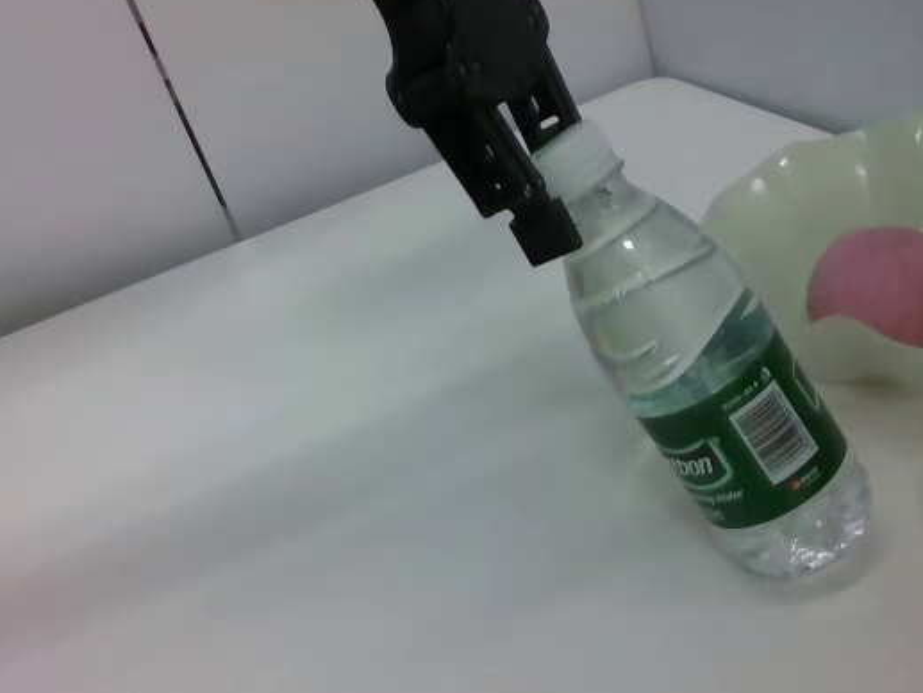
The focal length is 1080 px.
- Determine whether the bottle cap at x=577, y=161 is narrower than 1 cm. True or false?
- false
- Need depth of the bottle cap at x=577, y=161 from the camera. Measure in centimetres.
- around 36.5 cm
